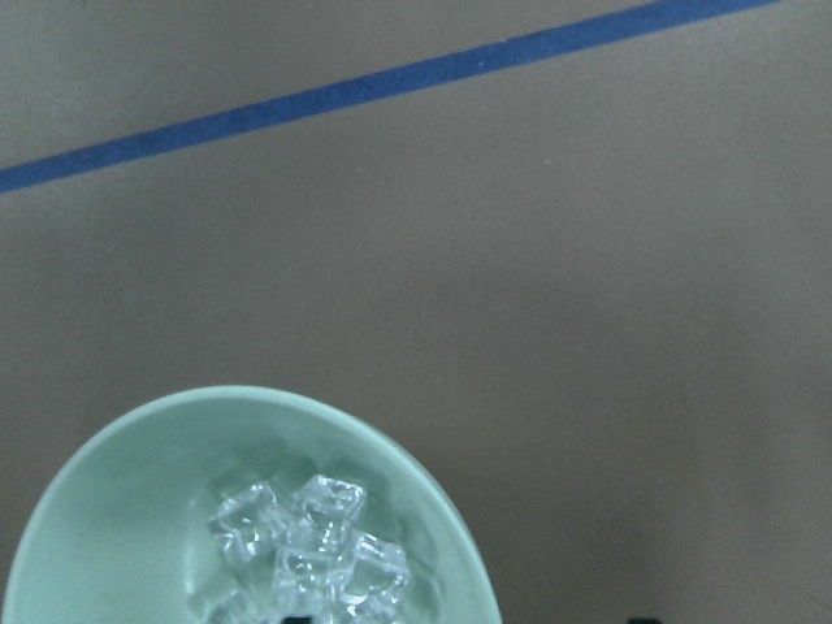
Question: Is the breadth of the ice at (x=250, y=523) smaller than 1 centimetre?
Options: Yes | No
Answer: No

